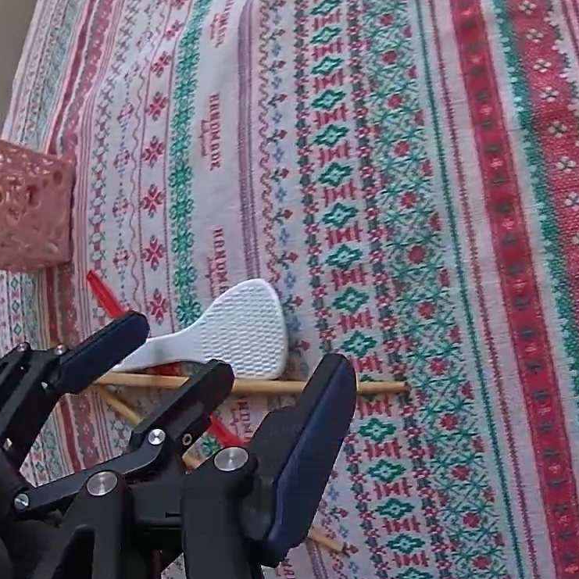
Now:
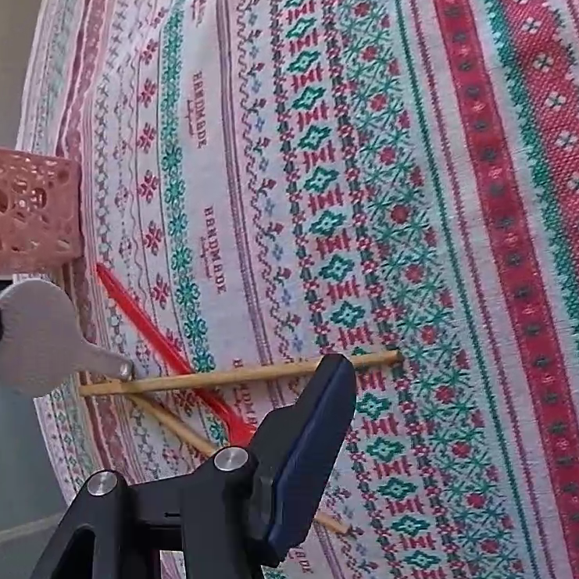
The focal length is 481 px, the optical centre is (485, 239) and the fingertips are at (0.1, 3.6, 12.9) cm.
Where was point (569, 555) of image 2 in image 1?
[555, 570]
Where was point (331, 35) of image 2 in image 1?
[358, 78]
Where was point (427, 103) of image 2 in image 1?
[448, 155]
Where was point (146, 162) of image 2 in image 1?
[151, 176]
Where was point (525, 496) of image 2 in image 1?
[518, 516]
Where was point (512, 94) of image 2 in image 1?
[527, 154]
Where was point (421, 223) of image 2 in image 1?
[436, 264]
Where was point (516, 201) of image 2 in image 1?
[525, 251]
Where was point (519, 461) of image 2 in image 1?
[514, 483]
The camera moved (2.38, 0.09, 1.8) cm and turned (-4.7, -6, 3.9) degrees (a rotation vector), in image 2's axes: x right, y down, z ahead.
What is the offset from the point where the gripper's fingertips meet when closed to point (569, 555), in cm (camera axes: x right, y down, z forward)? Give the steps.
Match in image 1: (555, 570)
Lens distortion: too large to triangulate
Depth by eye ~ 15.3 cm
Right of the camera ~ 3.2 cm
Down from the camera ~ 12.1 cm
Offset = (right, down, depth) - fingertips = (3.2, 12.1, 15.3) - (0.1, 3.6, 12.9) = (3.1, 8.5, 2.4) cm
Would closing now pinch that exact spot? no
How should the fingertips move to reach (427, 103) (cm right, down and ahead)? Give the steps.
Match in image 1: (448, 155)
Lens distortion: small
Corrected for the turn = (448, 155) rotated by (4.7, 6, -3.9) degrees = (491, 115)
Parallax in x = 491 - 427 = 64 px
Pixels from centre = 491 - 485 = 6 px
Depth = (focal length * move right - pixels from centre * move ahead) / parallax = (481 * 2.38 - 6 * 1.8) / 64 = (1144.78 - 10.8) / 64 = 1133.98 / 64 = 17.7 cm
Right of the camera ~ -2.2 cm
Down from the camera ~ -5.2 cm
Offset = (right, down, depth) - fingertips = (-2.2, -5.2, 17.7) - (0.1, 3.6, 12.9) = (-2.3, -8.8, 4.8) cm
Would closing now pinch that exact spot? no
